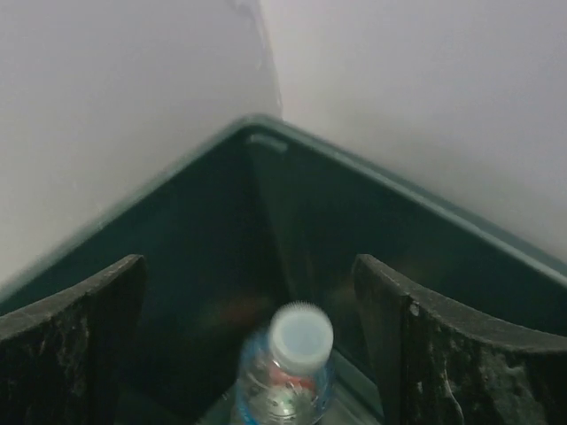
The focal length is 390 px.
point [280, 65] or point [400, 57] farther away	point [280, 65]
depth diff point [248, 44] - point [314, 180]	0.049 metres
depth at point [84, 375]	0.092 metres
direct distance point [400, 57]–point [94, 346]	0.255 metres
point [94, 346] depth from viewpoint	0.098 metres
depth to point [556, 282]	0.198 metres
